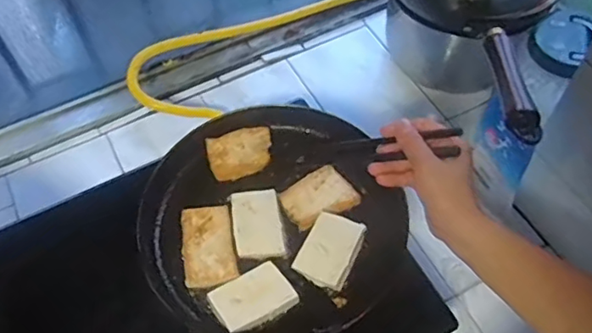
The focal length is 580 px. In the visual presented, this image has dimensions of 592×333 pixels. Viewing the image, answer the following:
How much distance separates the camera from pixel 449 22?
730mm

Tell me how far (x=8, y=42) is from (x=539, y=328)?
0.73 m

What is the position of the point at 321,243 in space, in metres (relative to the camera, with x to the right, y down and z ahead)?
(0.028, 0.082, 0.614)

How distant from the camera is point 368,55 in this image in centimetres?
93.0

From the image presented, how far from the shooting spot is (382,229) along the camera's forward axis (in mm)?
647

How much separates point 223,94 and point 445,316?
460mm

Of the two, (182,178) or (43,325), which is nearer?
(43,325)

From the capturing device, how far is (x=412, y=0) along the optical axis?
0.74m

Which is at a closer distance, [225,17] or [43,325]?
[43,325]

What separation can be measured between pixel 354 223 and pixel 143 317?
0.25 metres

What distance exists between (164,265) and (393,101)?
426 millimetres

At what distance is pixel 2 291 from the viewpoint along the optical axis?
0.60 metres

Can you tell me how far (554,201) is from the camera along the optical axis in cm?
67.0

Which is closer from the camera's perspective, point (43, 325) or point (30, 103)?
point (43, 325)

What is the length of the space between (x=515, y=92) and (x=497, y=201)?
7.83 inches

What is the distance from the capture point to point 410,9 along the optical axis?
0.75 meters

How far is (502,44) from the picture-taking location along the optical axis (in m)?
0.65

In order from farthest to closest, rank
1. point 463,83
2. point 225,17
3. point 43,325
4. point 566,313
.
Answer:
point 225,17, point 463,83, point 43,325, point 566,313

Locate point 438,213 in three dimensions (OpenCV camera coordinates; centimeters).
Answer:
(12.6, 4.2, 51.3)

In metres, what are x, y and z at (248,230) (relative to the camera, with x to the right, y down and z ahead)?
(-0.052, 0.071, 0.635)

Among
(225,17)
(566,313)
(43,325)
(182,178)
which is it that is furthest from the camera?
(225,17)

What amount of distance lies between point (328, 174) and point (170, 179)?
180 mm

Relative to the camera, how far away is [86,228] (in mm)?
630
